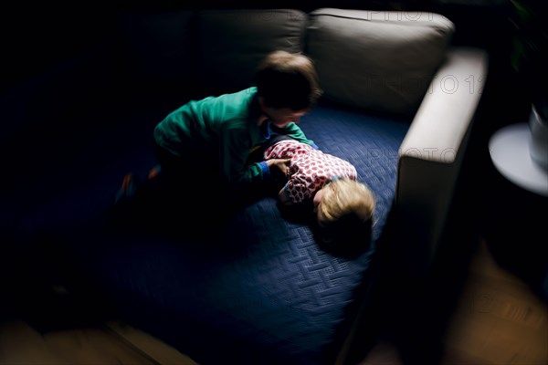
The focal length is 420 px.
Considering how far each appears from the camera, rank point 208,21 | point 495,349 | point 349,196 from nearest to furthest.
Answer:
point 349,196 → point 495,349 → point 208,21

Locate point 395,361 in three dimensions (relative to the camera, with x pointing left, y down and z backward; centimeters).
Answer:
(-40, 59, -139)

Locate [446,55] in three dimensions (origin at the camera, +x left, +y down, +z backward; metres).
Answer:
(-0.65, -0.48, -1.59)

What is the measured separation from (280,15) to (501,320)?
55.9 inches

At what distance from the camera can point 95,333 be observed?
5.28 ft

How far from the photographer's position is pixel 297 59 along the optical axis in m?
1.19

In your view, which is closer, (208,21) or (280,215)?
(280,215)

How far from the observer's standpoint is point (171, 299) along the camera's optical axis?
120 cm

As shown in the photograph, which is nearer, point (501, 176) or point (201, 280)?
point (201, 280)

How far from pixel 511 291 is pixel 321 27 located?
121 cm

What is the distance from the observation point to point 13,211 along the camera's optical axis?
1.53 metres

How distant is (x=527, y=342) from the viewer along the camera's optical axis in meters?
1.40

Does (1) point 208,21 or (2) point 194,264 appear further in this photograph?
(1) point 208,21

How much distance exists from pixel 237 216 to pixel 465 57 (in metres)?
1.03

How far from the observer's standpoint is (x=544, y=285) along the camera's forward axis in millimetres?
1468

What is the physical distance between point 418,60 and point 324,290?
35.8 inches

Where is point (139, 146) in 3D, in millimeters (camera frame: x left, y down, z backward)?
(559, -150, -1748)

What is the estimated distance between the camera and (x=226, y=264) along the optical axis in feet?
4.11

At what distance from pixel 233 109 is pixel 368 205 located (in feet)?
1.60

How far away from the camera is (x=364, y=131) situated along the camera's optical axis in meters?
1.62

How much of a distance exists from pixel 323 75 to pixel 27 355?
156cm

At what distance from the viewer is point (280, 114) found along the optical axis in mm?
1207

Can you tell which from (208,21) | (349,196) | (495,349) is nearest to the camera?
(349,196)
